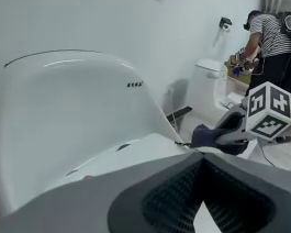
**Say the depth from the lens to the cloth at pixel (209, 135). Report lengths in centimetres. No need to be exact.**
About 40 centimetres.

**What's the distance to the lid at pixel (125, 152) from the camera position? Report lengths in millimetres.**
About 366 millimetres.

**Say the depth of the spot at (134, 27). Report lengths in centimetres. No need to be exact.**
The spot at (134, 27) sits about 69 centimetres away.

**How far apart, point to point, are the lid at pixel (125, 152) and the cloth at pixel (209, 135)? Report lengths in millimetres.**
About 199 millimetres, straight-line.

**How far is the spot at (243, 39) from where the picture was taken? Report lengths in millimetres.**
2530 millimetres.

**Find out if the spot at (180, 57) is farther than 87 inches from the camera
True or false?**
False

